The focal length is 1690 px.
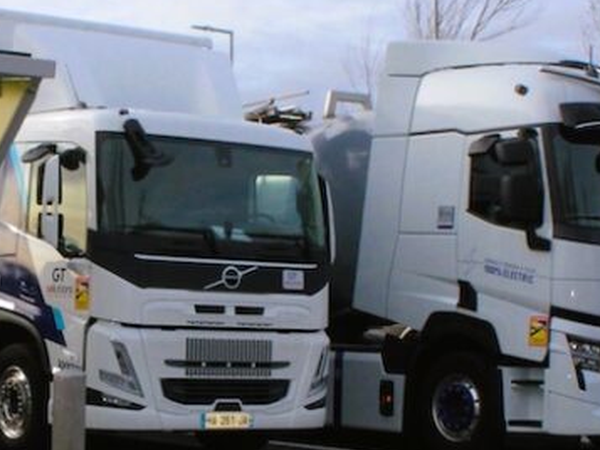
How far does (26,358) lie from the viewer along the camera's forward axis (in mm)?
13422

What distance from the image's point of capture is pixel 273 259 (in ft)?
44.5

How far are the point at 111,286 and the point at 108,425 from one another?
1.05m

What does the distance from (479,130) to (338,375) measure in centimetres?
270

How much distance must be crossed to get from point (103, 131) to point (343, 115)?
163 inches

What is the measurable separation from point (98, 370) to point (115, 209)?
1.23 meters

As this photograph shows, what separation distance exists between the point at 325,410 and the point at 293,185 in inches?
72.5

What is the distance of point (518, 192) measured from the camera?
13673 millimetres

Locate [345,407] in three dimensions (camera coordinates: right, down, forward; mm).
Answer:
(396, 1637, 15485)

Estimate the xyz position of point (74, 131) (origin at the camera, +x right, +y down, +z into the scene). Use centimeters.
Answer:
(-176, -73, 1317)

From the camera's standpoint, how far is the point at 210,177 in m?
13.5

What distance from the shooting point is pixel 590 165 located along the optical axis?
550 inches

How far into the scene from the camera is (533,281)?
13811mm

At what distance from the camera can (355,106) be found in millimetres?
16955

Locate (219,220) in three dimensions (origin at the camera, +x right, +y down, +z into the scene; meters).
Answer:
(-0.64, -0.03, 13.36)

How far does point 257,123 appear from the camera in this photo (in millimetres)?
15095

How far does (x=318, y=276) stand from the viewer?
13827mm

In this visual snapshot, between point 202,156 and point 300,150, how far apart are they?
1012 millimetres
